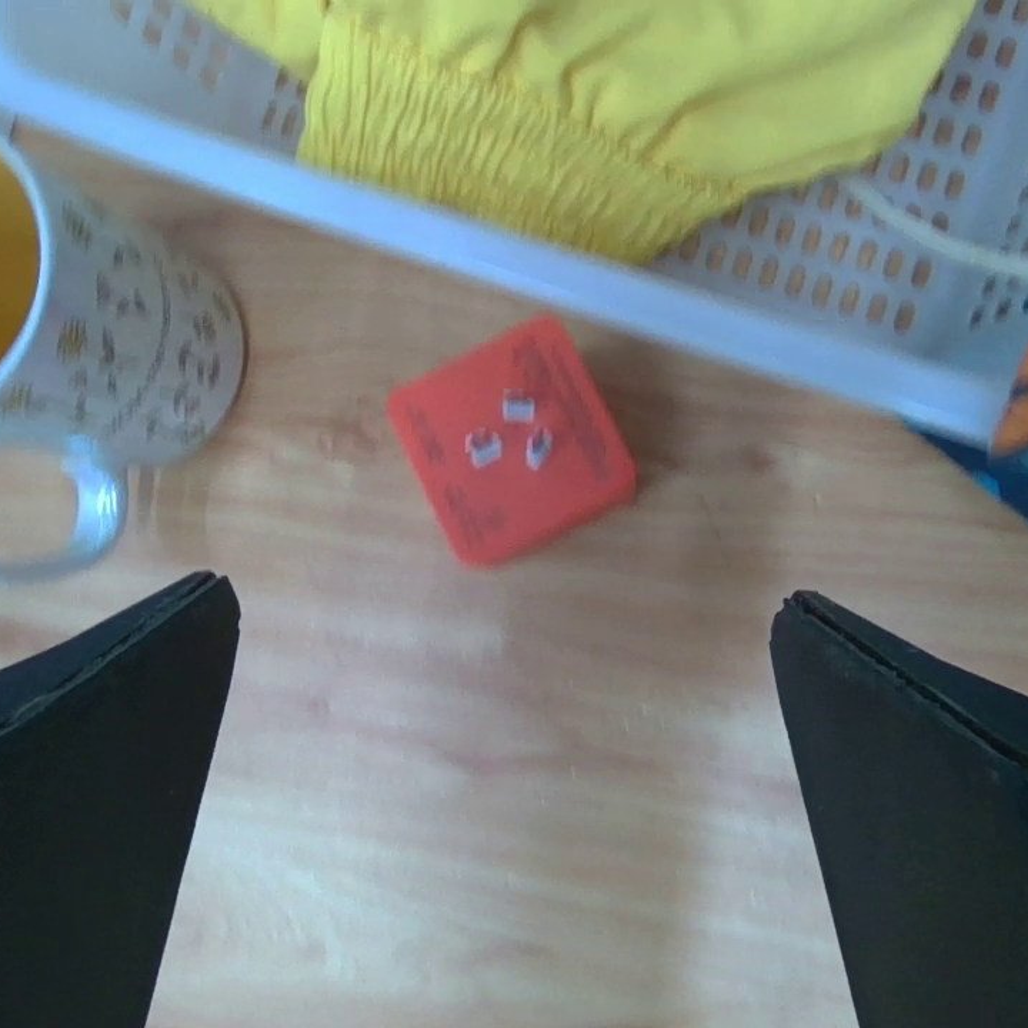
- Looking at the frame, which way is the yellow cloth at 588,119 from the orange plug cube at 518,454, up or down?
- up
- Is the orange plug cube at 518,454 too wide for a 0.14 m grip? Yes or no?
- no
